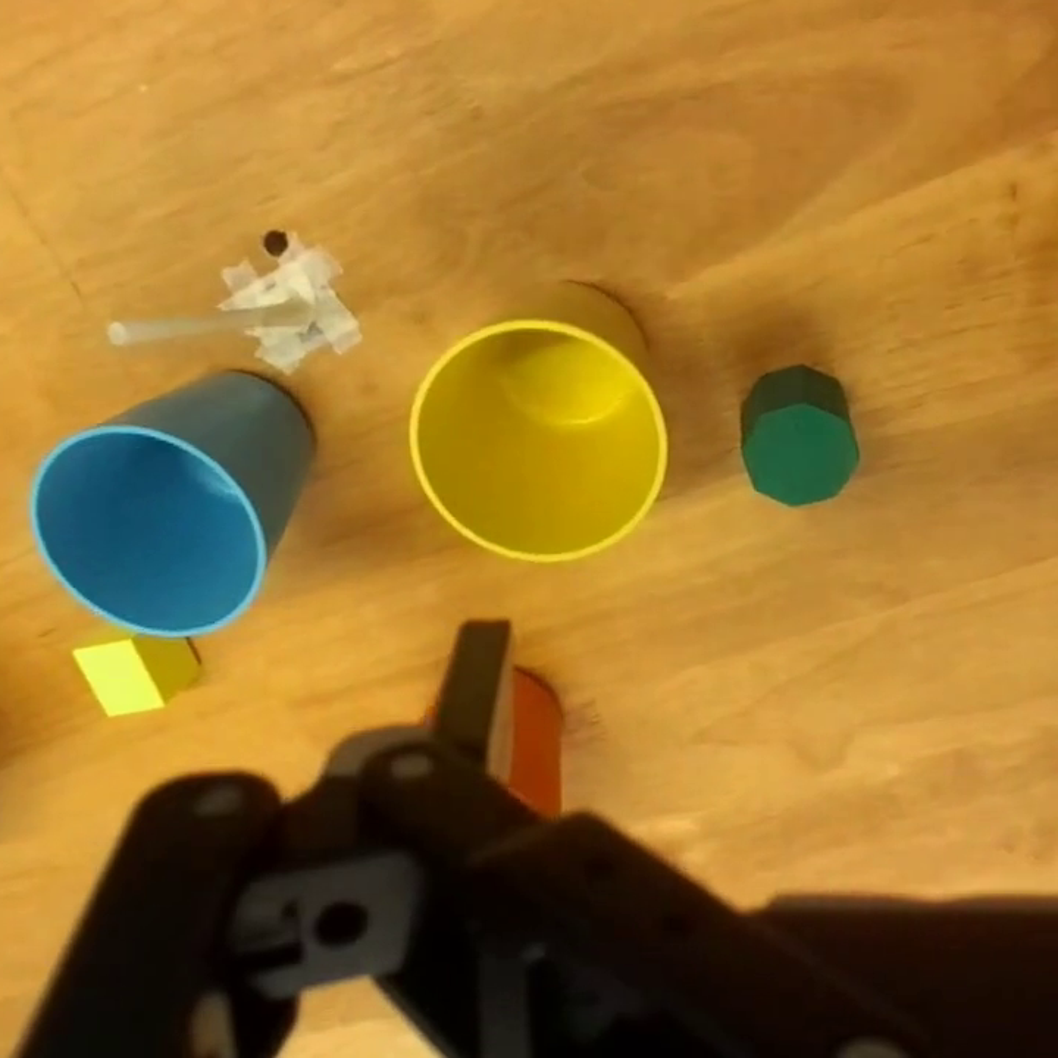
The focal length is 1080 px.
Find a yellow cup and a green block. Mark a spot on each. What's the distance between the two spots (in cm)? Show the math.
Yellow cup: pixel (541, 443), depth ≈ 39.0 cm
Green block: pixel (800, 454), depth ≈ 36.2 cm
Gap in the image plane ≈ 8.9 cm
Depth gap = 39.0 - 36.2 = 2.8 cm
Distance = √(gap in the image plane² + depth gap²) = √(8.9² + 2.8²) = 9.3 cm
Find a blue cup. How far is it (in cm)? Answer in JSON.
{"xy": [175, 503], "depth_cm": 41.5}
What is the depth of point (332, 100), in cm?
36.2
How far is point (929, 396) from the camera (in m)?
0.388
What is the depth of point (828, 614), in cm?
43.4
